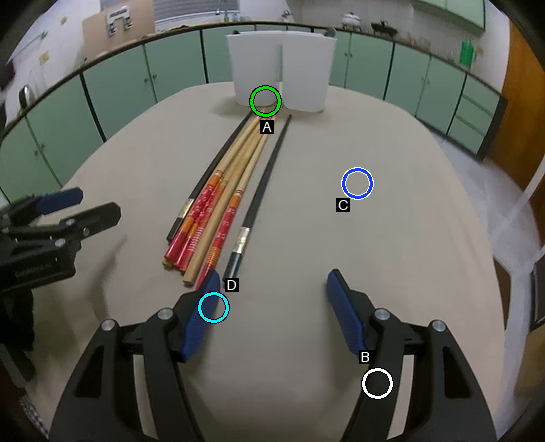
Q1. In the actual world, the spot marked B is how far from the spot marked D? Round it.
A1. 0.09 meters.

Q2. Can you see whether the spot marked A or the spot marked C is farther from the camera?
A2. The spot marked A.

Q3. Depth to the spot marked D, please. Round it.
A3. 0.10 meters.

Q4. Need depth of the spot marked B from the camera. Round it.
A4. 0.04 meters.

